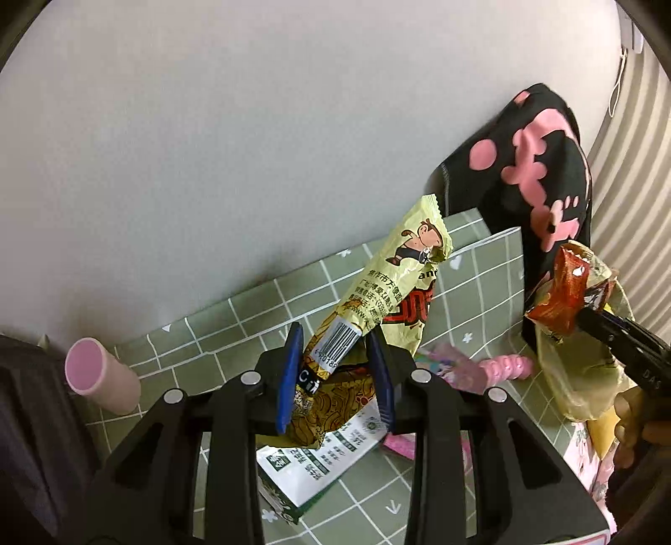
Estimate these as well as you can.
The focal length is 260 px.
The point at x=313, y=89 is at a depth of 13.4 cm.
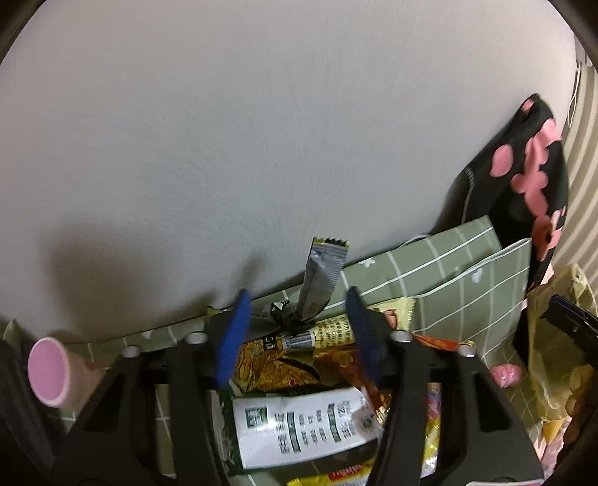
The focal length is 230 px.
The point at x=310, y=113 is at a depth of 9.0 cm.
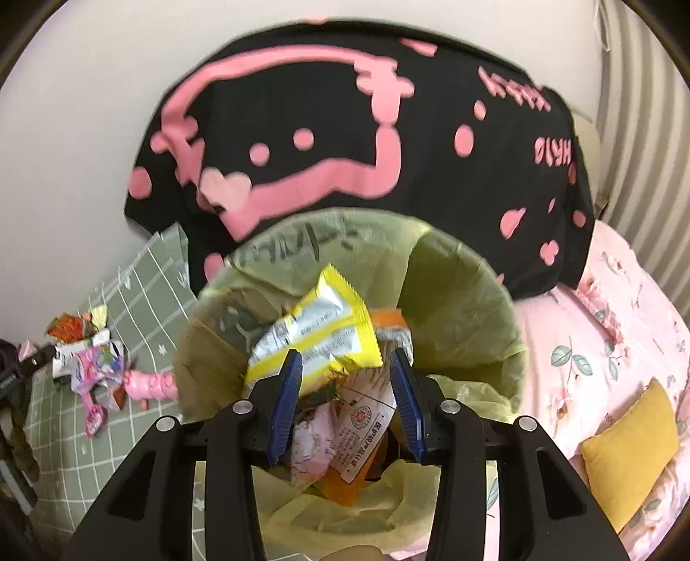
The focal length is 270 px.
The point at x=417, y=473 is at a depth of 10.5 cm.
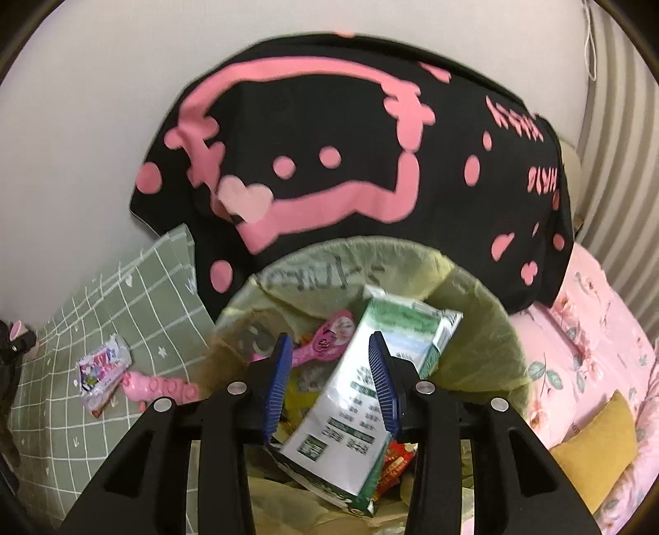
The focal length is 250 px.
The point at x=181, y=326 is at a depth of 25.2 cm.
